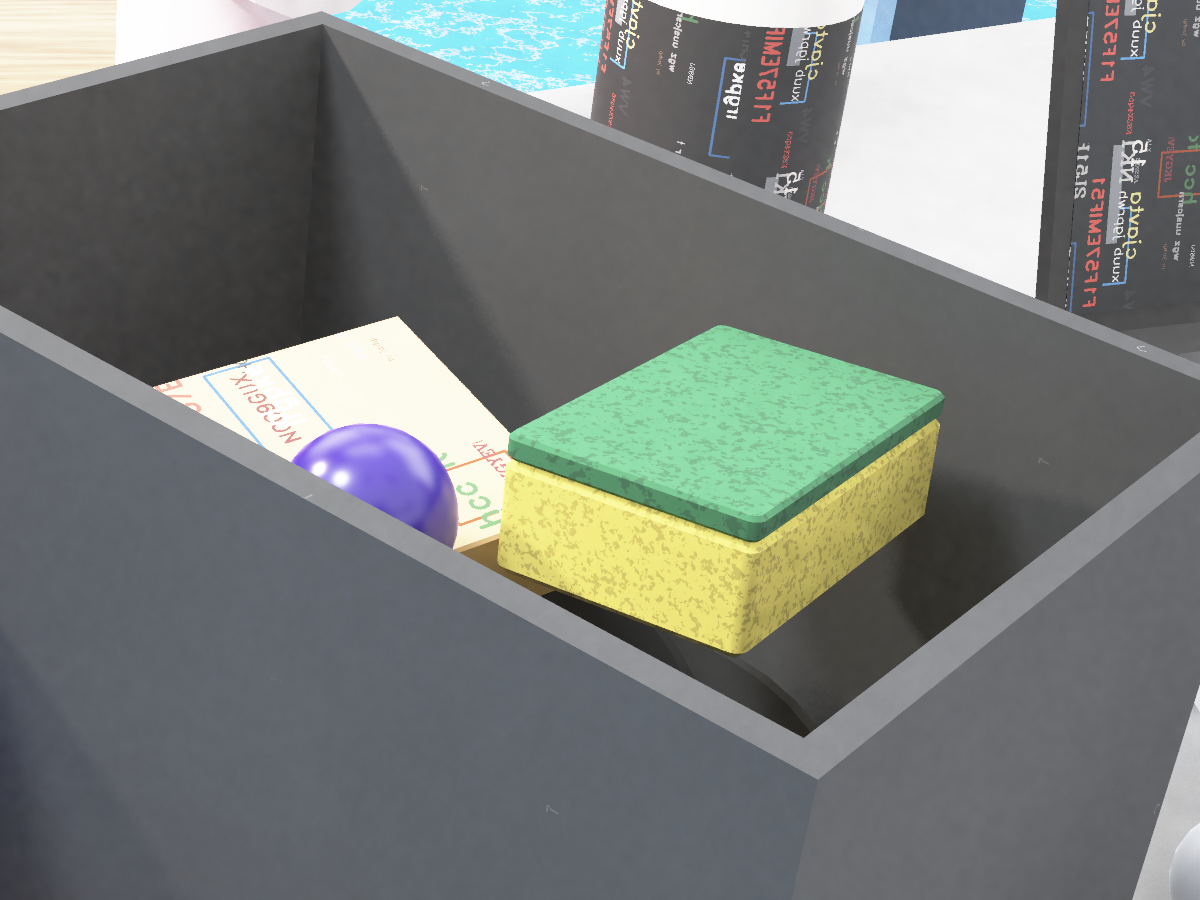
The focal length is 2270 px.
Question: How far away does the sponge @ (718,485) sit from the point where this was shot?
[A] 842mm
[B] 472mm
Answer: B

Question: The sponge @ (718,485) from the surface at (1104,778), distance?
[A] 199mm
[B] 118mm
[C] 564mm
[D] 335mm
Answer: B

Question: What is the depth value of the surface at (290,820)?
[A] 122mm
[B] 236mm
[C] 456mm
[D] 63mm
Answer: C

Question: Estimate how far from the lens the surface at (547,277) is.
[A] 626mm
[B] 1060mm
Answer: A

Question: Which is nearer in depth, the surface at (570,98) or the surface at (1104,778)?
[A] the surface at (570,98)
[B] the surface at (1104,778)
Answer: B

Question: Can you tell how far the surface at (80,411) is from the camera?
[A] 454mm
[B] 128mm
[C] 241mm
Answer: A

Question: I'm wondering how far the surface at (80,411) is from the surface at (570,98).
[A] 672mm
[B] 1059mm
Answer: A

